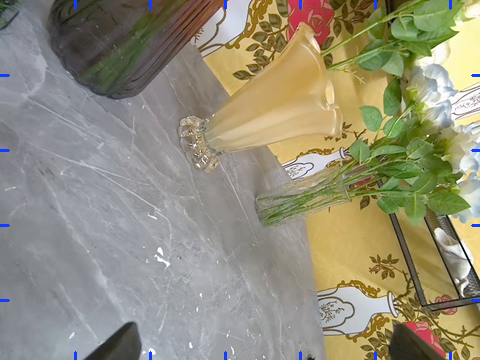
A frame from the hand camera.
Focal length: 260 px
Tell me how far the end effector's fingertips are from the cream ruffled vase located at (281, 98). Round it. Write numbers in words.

twenty-eight centimetres

